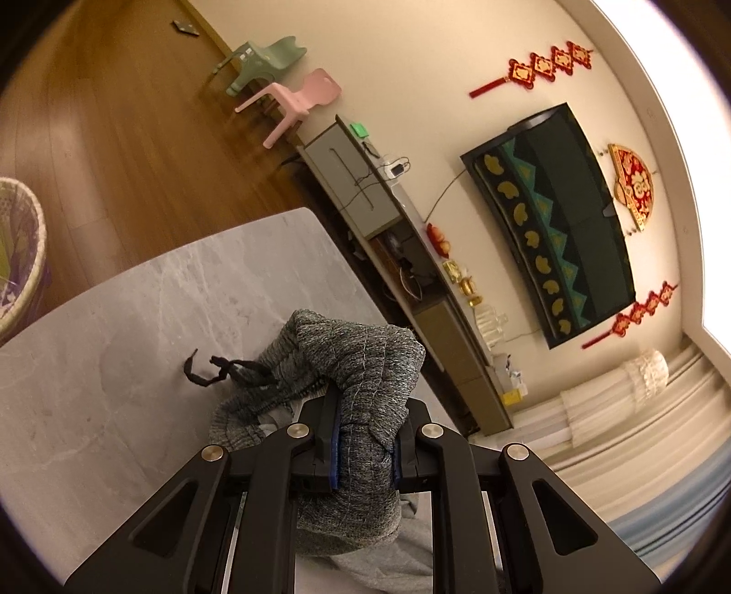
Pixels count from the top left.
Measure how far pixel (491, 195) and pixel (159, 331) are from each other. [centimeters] Roughly 170.9 cm in a straight line.
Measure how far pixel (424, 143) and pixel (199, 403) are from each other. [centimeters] Roughly 173.4 cm in a straight line.
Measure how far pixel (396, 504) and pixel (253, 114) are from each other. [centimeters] Roughly 200.4 cm in a straight line.
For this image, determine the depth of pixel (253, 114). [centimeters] 143.2 cm, roughly.
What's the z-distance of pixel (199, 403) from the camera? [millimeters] Close to 208 mm.
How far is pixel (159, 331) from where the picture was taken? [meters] Around 0.203 m.
